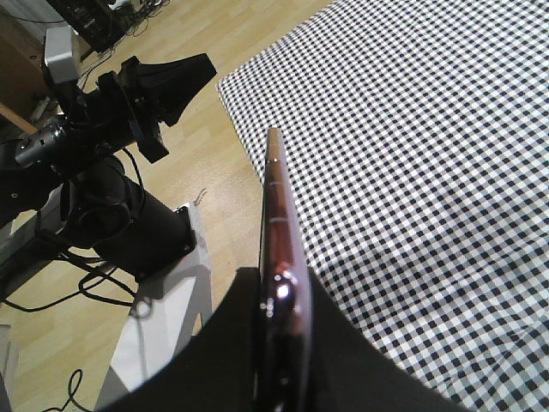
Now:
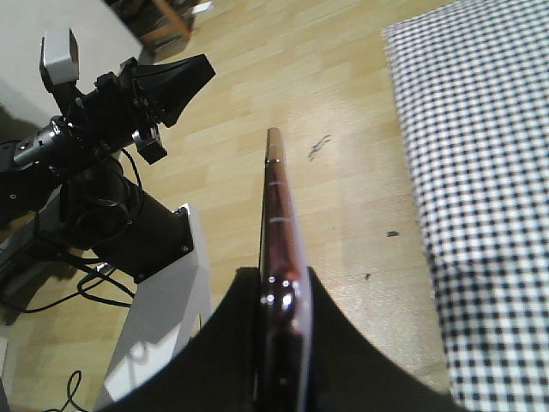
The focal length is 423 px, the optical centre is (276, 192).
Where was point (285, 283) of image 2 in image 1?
moved
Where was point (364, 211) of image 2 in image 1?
[250, 239]
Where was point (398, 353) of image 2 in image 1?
hidden
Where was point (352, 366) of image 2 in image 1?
on the gripper
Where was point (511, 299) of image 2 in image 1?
[340, 231]
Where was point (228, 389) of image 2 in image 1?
on the gripper
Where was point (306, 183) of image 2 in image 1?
hidden
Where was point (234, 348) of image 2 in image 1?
on the gripper
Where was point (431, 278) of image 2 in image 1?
hidden
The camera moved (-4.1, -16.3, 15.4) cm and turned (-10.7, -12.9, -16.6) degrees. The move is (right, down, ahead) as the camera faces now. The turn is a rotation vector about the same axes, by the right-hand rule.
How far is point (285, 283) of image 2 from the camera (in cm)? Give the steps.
Same point in image 1: it moved, so can't triangulate
Estimated depth: about 9.4 cm
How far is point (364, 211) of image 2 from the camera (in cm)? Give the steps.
Same point in image 1: (250, 239)
Lens distortion: small
Without the rotation = (250, 239) rotated by (10.7, 12.9, 16.6) degrees = (344, 165)
Parallax in y = 165 - 211 = -46 px
Pixels from centre = 165 - 192 = -27 px
Depth = (focal length * move down - pixels from centre * move ahead) / parallax = (423 * (-16.3) - (-27) * 15.4) / (-46) = (-6894.9 - (-415.8)) / (-46) = -6479.1 / (-46) = 140.8 cm
